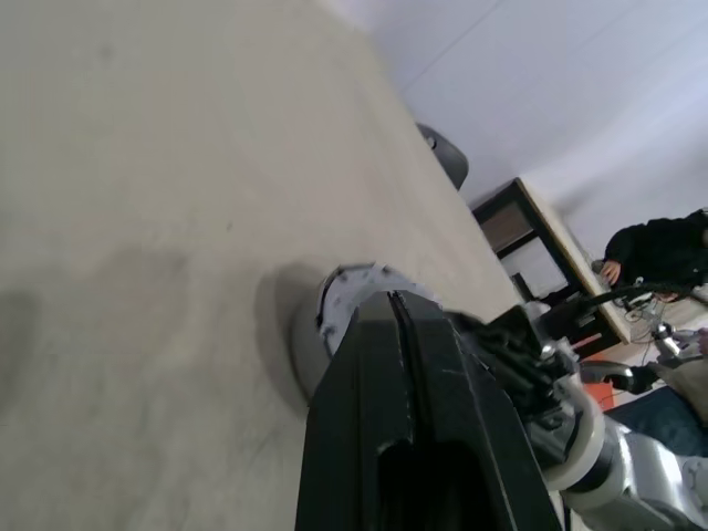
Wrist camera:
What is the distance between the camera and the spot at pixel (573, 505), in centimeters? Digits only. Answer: 24.8
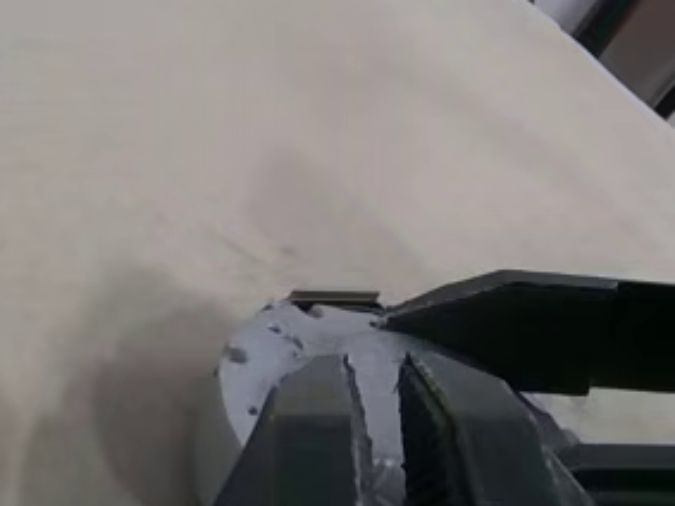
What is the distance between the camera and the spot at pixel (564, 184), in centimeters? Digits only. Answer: 45.3
